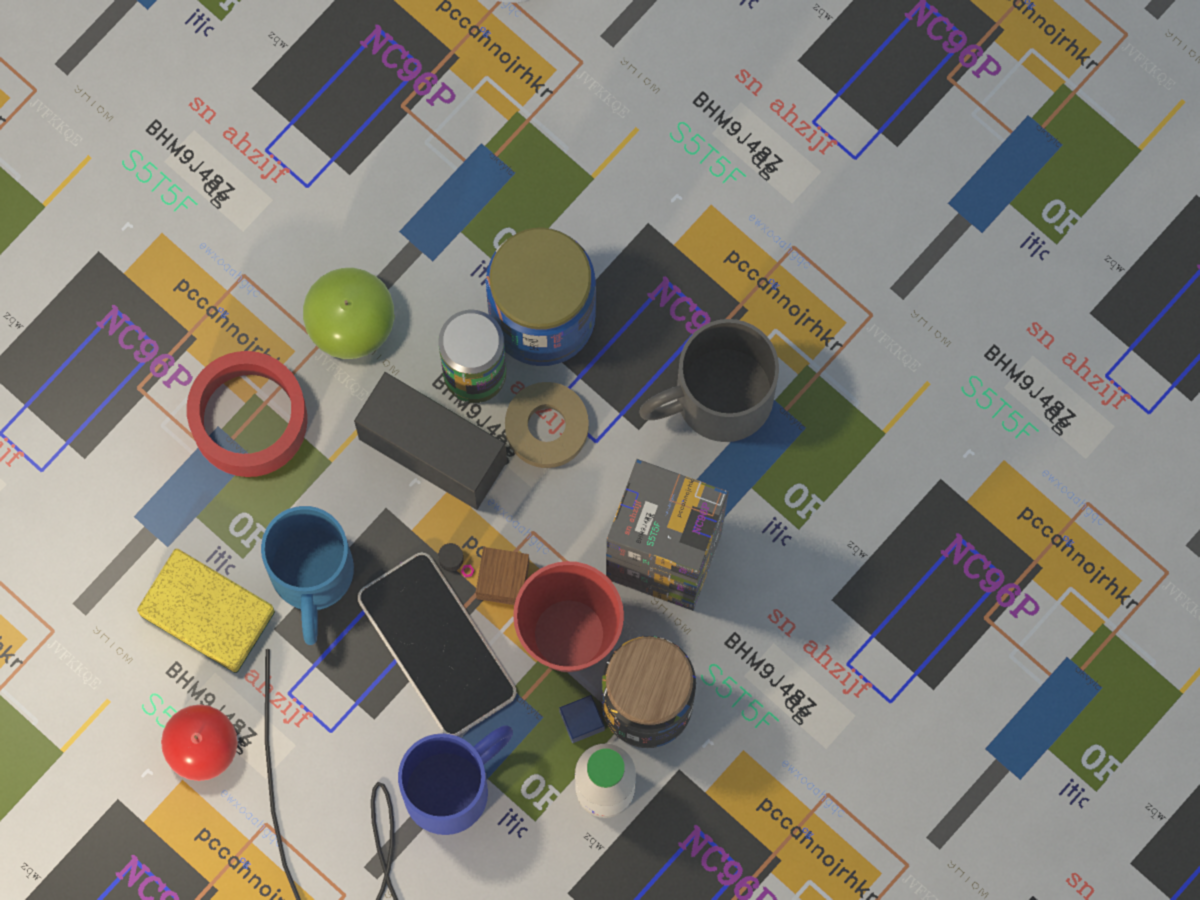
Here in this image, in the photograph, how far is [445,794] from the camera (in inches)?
155.41

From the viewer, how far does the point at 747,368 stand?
13.167 ft

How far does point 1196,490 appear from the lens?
3999mm

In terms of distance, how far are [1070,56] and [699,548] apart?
59.4 centimetres

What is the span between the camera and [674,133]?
4.05 metres

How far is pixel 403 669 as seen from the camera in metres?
3.96

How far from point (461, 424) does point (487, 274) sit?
0.13 meters

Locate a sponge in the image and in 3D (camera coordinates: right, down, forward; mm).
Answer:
[206,610], at (-324, 132, 3952)

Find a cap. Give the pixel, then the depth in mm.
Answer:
(450, 557), 3966 mm

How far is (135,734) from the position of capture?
155.91 inches

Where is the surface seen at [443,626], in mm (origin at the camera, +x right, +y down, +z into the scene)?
(-130, 146, 3969)

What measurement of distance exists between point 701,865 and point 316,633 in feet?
1.21

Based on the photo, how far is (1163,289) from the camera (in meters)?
4.03

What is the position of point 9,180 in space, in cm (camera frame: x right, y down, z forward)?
(-49.8, -22.7, 404.6)

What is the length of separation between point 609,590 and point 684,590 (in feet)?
0.20

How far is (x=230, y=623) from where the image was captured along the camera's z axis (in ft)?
12.96
